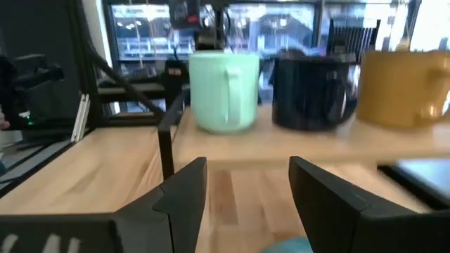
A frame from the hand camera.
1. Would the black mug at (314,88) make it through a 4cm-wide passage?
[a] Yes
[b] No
b
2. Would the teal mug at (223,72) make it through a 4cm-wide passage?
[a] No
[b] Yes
a
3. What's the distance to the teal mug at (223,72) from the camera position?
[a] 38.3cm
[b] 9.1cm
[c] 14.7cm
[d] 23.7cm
d
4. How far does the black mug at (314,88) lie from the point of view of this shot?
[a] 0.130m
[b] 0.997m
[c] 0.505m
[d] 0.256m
d
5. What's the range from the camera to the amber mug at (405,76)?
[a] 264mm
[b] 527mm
a
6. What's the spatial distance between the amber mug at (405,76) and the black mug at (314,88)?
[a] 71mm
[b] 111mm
b
